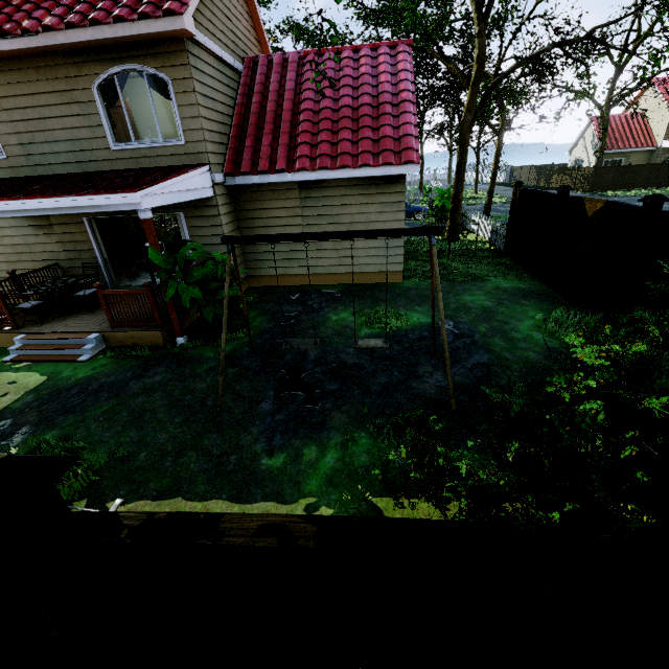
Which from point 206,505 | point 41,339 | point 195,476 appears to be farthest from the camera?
point 41,339

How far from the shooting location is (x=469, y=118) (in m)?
12.4

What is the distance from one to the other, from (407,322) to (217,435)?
480cm

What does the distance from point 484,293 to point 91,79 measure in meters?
10.9

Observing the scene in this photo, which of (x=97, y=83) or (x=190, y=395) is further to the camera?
(x=97, y=83)

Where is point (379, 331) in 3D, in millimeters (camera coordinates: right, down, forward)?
(1011, -58, 7434)

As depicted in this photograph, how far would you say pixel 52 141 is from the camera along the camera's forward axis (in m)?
8.59

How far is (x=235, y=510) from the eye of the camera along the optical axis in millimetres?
3662

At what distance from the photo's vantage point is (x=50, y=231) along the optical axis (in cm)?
967

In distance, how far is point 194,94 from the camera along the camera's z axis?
25.7 ft

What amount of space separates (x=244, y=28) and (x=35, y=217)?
875 cm

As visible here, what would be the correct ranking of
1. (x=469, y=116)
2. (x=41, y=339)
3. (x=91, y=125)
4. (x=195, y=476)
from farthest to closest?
(x=469, y=116) > (x=91, y=125) > (x=41, y=339) > (x=195, y=476)

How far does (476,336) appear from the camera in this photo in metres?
6.76

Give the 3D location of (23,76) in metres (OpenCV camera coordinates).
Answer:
(-7.43, -6.16, 8.00)

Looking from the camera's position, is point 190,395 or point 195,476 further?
point 190,395

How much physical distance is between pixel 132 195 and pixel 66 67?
5099 mm

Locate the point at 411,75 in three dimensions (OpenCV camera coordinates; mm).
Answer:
(2209, -7438, 9617)

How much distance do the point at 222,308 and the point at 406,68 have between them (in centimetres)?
877

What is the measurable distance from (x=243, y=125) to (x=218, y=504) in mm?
10018

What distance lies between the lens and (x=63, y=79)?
795 cm

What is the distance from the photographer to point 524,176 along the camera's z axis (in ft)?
148

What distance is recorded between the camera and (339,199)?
376 inches

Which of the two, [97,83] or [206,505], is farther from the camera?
[97,83]
